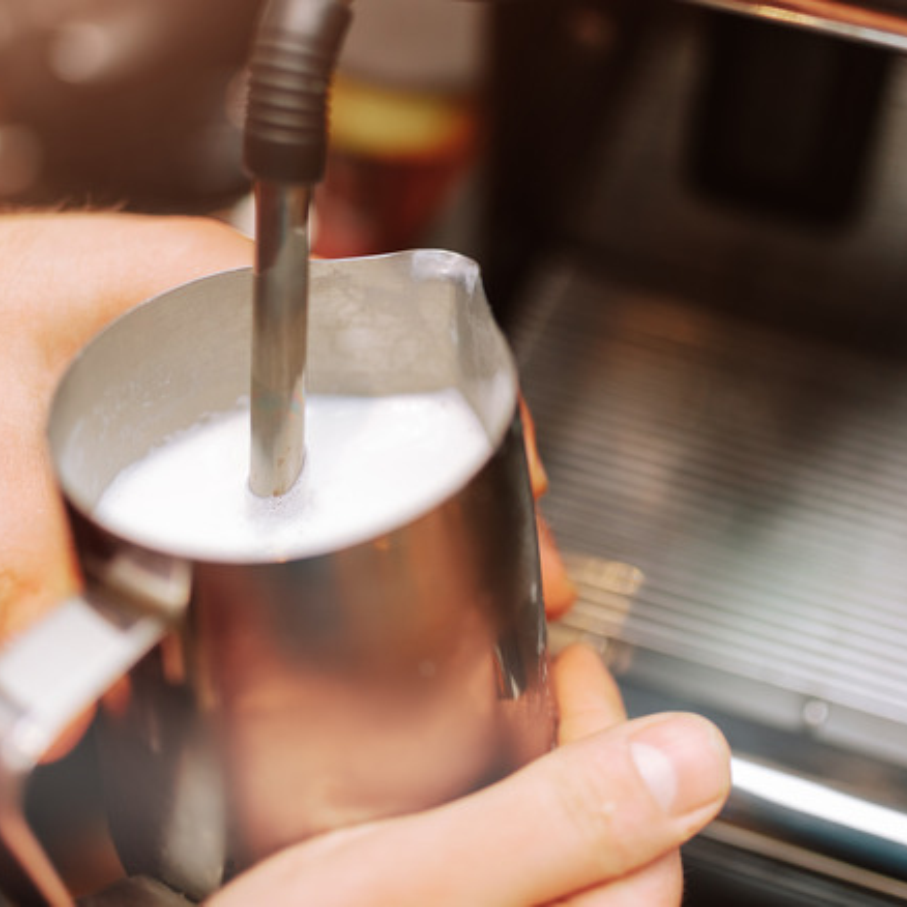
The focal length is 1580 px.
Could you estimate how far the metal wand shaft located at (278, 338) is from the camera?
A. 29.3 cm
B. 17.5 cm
A. 29.3 cm
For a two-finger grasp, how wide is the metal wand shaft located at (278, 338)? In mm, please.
9 mm
